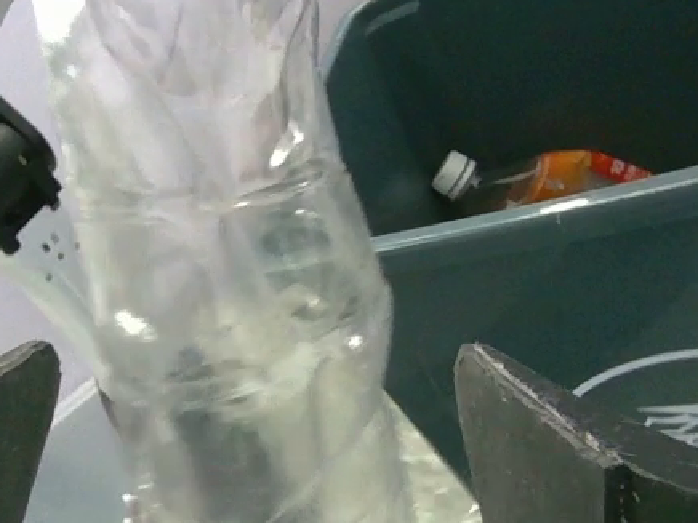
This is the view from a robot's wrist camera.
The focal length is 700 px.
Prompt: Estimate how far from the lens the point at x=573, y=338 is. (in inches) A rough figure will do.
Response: 11 in

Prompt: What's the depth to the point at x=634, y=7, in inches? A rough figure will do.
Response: 17 in

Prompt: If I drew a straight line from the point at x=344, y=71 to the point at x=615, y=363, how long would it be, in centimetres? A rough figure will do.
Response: 24 cm

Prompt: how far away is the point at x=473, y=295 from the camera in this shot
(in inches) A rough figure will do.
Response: 11 in

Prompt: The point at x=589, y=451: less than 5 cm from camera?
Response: No

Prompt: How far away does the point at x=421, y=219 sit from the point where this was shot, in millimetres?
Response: 471 mm

